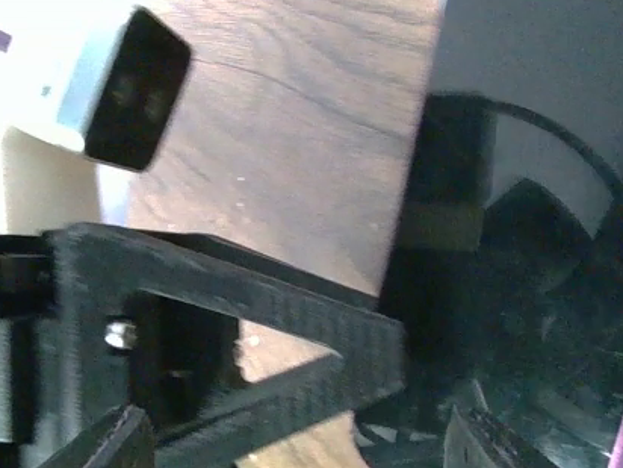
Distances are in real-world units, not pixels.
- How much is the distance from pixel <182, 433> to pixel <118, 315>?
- 31 millimeters
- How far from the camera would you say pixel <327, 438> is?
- 220 millimeters
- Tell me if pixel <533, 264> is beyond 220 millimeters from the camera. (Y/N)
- N
